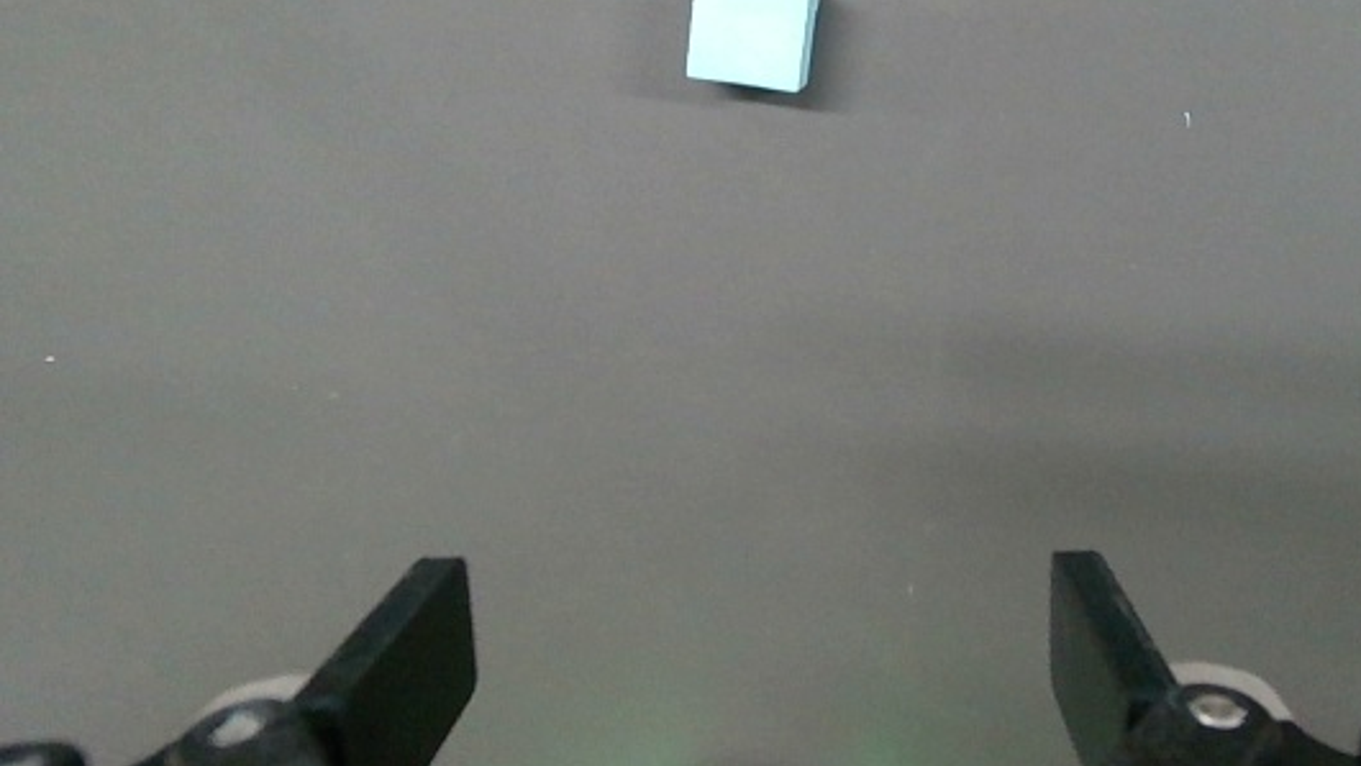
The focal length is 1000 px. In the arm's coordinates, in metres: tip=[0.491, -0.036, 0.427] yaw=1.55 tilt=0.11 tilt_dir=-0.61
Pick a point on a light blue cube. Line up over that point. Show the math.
Light blue cube: at (754, 16)
Going straight down, the gripper lands at: (855, 220)
Error right in the image ~ -0.048 m
Error up in the image ~ 0.115 m
Image right, in the arm's axes = (cos(yaw), sin(yaw)) = (cos(1.55), sin(1.55)) = (0.021, 1.000)
Image up, in the arm's axes = (-sin(yaw), cos(yaw)) = (-1.000, 0.021)
Move = error right * image right + error up * image up = -0.048 * (0.021, 1.000) + 0.115 * (-1.000, 0.021) = (-0.116, -0.046) m
Goal = tip + move = (0.491, -0.036) + (-0.116, -0.046) = (0.375, -0.082) m
Distance to move = sqrt((-0.116)**2 + (-0.046)**2) = 0.125 m
Already lined up (within 0.02 m)? 0.125 >= 0.02, so no
